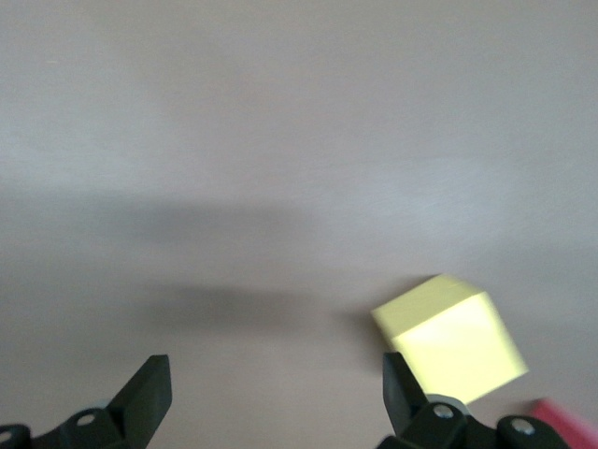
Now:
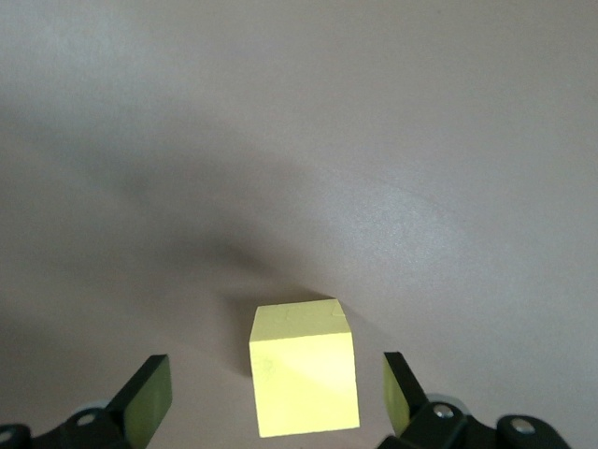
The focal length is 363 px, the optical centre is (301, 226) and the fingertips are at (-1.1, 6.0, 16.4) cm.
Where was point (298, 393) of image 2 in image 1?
[454, 364]
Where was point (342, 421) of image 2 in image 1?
[504, 374]
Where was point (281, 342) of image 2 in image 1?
[419, 328]
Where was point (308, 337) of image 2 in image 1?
[439, 314]
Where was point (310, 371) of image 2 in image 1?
[457, 341]
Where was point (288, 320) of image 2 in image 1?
[411, 308]
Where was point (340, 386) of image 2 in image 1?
[486, 345]
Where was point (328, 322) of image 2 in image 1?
[448, 295]
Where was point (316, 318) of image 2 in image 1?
[435, 296]
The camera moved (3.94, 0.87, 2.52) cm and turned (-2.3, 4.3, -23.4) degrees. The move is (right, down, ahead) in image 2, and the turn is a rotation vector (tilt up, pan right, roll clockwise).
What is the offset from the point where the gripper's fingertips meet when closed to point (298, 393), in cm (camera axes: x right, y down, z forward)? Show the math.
Same point in image 1: (454, 364)
Lens distortion: small
Without the rotation = (454, 364) rotated by (2.3, -4.3, 23.4) degrees = (360, 387)
Disparity in x = 360 − 298 = 62 px
Pixels from centre = 360 − 301 = 59 px
Depth = (focal length × move right − pixels from centre × move ahead) / disparity = (363 × 3.94 − 59 × 2.52) / 62 = (1430.22 − 148.68) / 62 = 1281.54 / 62 = 20.7 cm
Right of the camera = (x − centre x) × depth / focal length = (298 − 301) × 20.7 / 363 = -0.2 cm
Down from the camera = (y − centre y) × depth / focal length = (393 − 226) × 20.7 / 363 = 9.5 cm
Offset = (right, down, depth) − fingertips = (-0.2, 9.5, 20.7) − (-1.1, 6.0, 16.4) = (0.9, 3.5, 4.3) cm
If I closed now, would that point be between the fingertips? no
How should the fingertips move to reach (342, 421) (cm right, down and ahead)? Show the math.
Same point in image 1: (504, 374)
Lens distortion: small
Without the rotation = (504, 374) rotated by (2.3, -4.3, 23.4) degrees = (399, 413)
Disparity in x = 399 − 342 = 57 px
Pixels from centre = 399 − 301 = 98 px
Depth = (focal length × move right − pixels from centre × move ahead) / disparity = (363 × 3.94 − 98 × 2.52) / 57 = (1430.22 − 246.96) / 57 = 1183.26 / 57 = 20.8 cm
Right of the camera = (x − centre x) × depth / focal length = (342 − 301) × 20.8 / 363 = 2.3 cm
Down from the camera = (y − centre y) × depth / focal length = (421 − 226) × 20.8 / 363 = 11.2 cm
Offset = (right, down, depth) − fingertips = (2.3, 11.2, 20.8) − (-1.1, 6.0, 16.4) = (3.4, 5.2, 4.4) cm
If I closed now, would that point be between the fingertips? no
